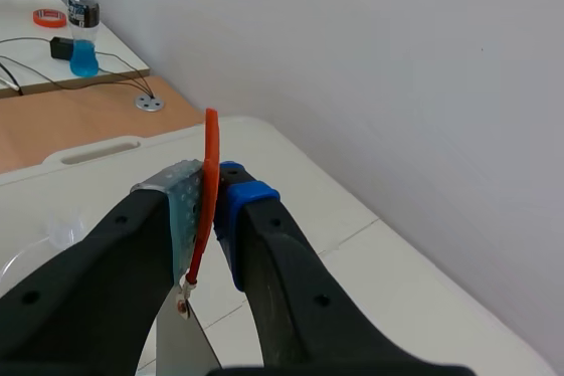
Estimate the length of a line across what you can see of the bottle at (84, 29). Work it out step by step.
Real size: about 6.0 cm
Endpoints: (71, 29), (97, 29)
Size in the image = 97 - 71 = 26 px
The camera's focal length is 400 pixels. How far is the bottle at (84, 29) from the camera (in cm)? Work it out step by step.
Distance from the camera = focal length * real size / size in the image = 400 * 6.0 / 26 = 92.3 cm
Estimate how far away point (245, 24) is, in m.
0.825
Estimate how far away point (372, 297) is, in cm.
44.7
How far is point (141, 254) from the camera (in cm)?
8.8
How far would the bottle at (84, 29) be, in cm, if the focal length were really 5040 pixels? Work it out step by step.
Distance from the camera = focal length * real size / size in the image = 5040 * 6.0 / 26 = 1163.1 cm
